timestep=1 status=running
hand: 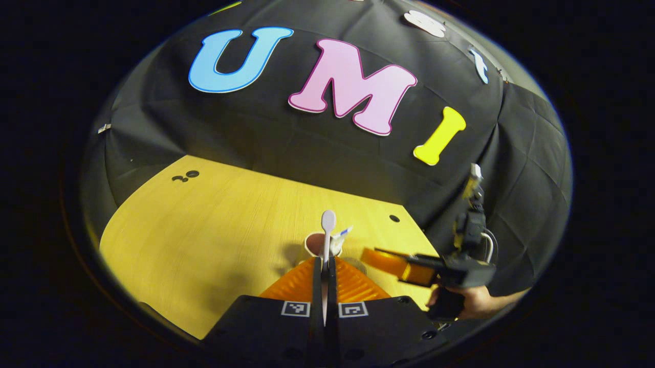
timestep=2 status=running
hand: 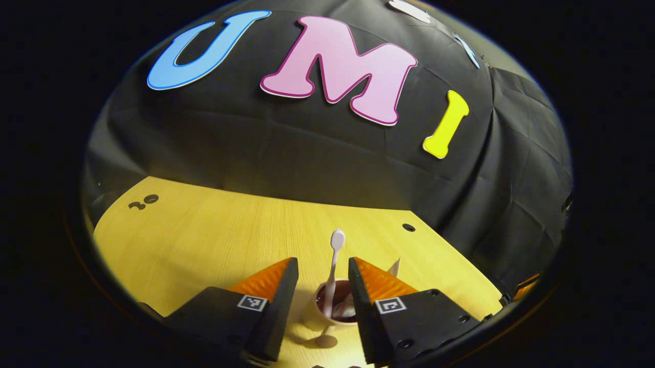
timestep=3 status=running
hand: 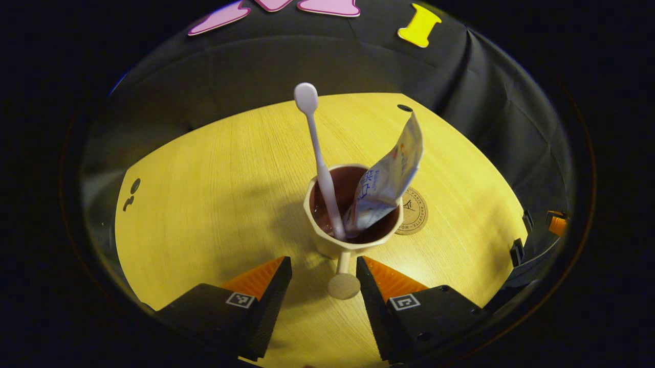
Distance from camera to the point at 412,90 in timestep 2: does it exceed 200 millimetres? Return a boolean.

true

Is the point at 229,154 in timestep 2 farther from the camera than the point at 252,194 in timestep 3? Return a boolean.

true

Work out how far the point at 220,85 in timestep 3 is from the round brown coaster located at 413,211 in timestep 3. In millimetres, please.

approximately 457 millimetres

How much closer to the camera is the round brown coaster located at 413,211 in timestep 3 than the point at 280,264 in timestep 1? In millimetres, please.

94 millimetres

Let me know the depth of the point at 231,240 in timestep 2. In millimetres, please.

approximately 266 millimetres

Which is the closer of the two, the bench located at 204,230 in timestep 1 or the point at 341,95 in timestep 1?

the bench located at 204,230 in timestep 1

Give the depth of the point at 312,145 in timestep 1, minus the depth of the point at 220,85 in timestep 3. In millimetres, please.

300 millimetres

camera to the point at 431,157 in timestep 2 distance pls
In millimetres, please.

approximately 476 millimetres

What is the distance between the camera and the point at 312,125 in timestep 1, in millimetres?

approximately 480 millimetres

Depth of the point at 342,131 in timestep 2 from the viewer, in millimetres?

approximately 371 millimetres

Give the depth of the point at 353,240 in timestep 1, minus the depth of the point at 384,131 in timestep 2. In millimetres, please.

64 millimetres

